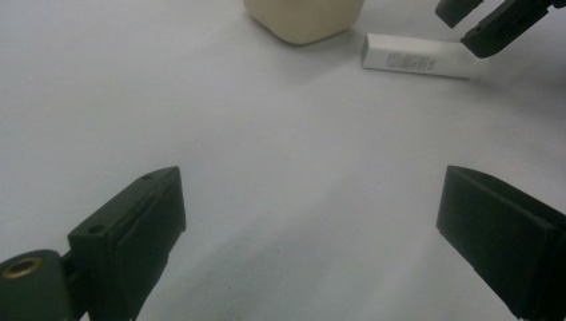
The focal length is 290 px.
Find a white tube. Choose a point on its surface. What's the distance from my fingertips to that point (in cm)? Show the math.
Where the fingertips would meet: at (307, 179), depth ≈ 11.4 cm
White tube: at (398, 54), depth ≈ 21.0 cm
Ahead = object depth - fingertip depth = 21.0 - 11.4 = 9.6 cm
Right of the fingertips ≈ 7.4 cm
Down from the fingertips ≈ -8.5 cm
Distance = sqrt(ahead^2 + right^2 + down^2) = sqrt(9.6^2 + 7.4^2 + (-8.5)^2) = 14.8 cm
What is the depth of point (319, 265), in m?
0.132
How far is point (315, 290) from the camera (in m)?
0.125
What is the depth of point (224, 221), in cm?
14.0
